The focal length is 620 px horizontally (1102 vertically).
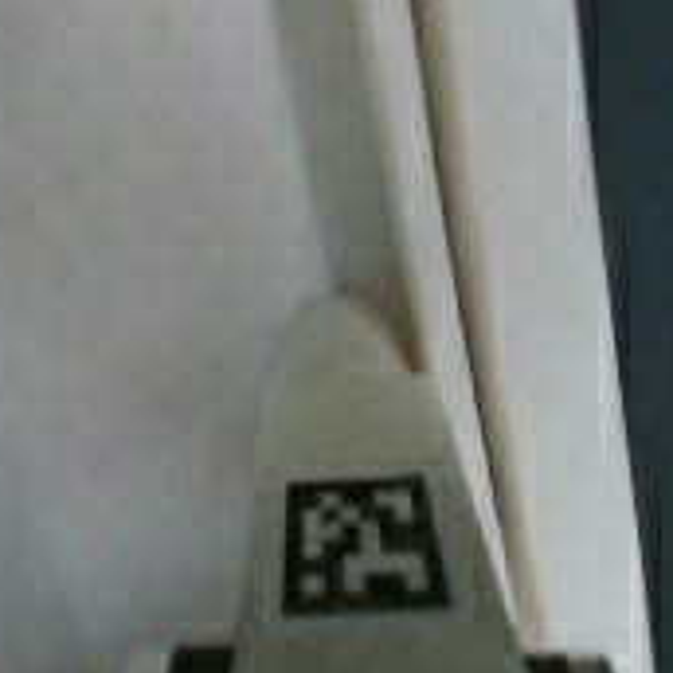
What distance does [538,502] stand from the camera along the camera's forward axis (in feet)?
0.391

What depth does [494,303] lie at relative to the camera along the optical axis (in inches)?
4.40

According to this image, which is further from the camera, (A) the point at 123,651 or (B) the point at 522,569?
(A) the point at 123,651

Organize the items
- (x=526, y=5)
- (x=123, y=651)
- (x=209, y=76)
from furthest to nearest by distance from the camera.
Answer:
(x=123, y=651), (x=209, y=76), (x=526, y=5)

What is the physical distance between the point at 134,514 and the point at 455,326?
7.8 cm

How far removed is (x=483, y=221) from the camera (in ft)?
0.357

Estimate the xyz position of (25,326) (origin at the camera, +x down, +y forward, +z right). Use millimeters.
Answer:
(-1, 133, -67)

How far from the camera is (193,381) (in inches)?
5.43

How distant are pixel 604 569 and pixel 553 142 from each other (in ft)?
0.162

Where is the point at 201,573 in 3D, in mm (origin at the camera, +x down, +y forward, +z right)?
(32, 146, -32)

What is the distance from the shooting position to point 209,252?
13.3 centimetres

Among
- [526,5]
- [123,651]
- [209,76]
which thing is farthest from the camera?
[123,651]

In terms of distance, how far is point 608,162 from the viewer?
138 mm

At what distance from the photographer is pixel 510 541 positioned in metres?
0.123

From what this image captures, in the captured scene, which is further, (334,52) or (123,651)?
(123,651)

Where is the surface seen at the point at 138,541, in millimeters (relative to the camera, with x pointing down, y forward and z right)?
(27, 144, -46)

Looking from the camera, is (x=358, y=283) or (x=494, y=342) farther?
(x=358, y=283)

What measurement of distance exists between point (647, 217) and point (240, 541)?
102 millimetres

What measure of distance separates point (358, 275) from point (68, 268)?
0.062 meters

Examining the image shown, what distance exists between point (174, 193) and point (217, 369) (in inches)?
0.93

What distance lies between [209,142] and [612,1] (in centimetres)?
8.6

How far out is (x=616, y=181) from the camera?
13.9cm

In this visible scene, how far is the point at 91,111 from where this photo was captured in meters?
0.126
